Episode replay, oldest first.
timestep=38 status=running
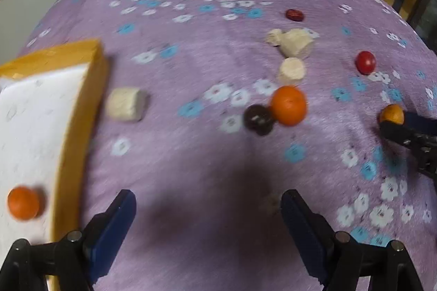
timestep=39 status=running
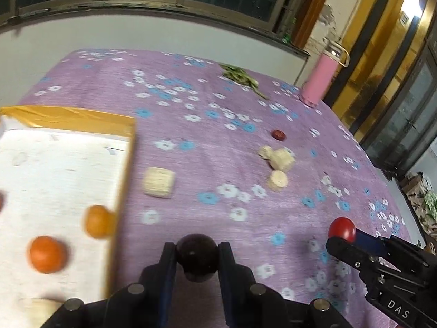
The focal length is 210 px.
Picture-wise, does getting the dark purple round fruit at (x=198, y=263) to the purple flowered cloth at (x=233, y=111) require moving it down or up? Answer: up
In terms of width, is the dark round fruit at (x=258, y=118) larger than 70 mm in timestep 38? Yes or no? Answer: no
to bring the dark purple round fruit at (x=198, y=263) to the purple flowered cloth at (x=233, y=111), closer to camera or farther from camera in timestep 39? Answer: farther
